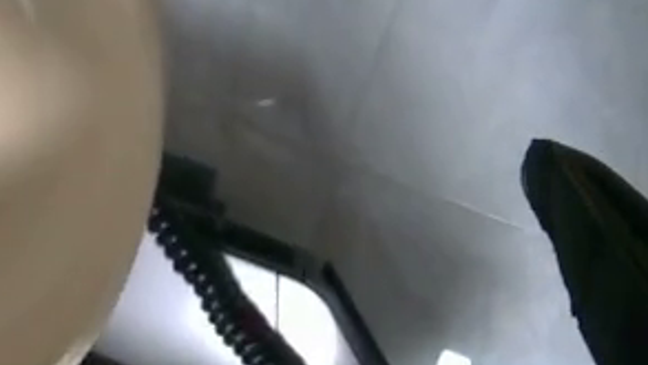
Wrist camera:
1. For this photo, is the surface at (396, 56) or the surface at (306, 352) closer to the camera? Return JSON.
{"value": "surface at (306, 352)"}
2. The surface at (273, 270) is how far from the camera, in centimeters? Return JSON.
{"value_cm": 44}
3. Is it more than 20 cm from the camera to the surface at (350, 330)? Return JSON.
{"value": true}
